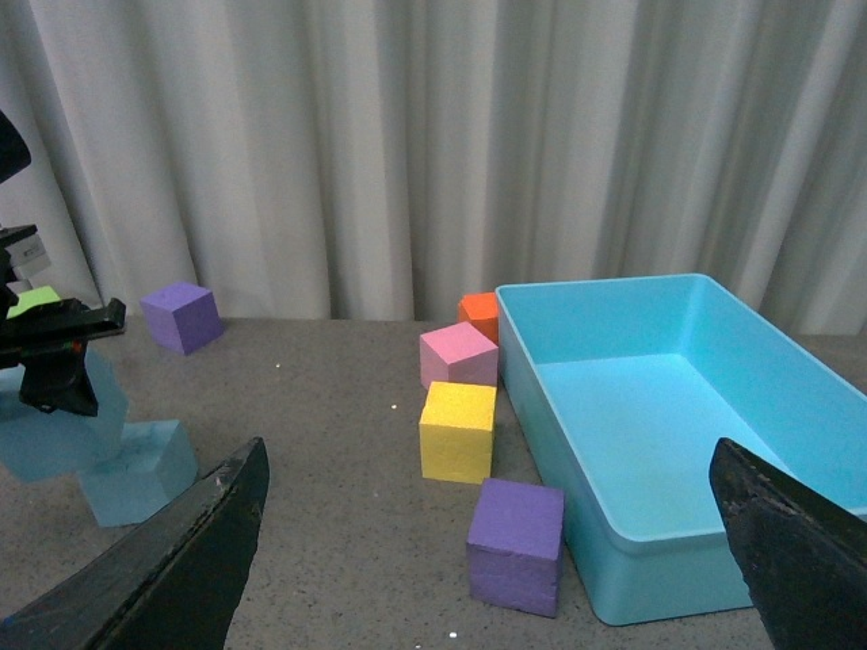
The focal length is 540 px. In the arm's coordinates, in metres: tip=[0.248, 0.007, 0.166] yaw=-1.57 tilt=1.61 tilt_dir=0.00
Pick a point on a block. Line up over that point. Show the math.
Block: pixel (516, 528)
Going straight down, the gripper lands: below the image
Error right in the image ≈ 0.039 m
Error up in the image ≈ 0.171 m
Image right, in the arm's axes = (cos(yaw), sin(yaw)) = (cos(-1.57), sin(-1.57)) = (0.001, -1.000)
Image up, in the arm's axes = (-sin(yaw), cos(yaw)) = (1.000, 0.001)
Move = error right × image right + error up × image up = 0.039 × (0.001, -1.000) + 0.171 × (1.000, 0.001) = (0.171, -0.039) m
New position = tip + move = (0.248, 0.007) + (0.171, -0.039) = (0.419, -0.032) m
Distance to move = √(0.171² + (-0.039)²) = 0.175 m
Lined up before moving (within 0.02 m)? 0.175 ≥ 0.02, so no
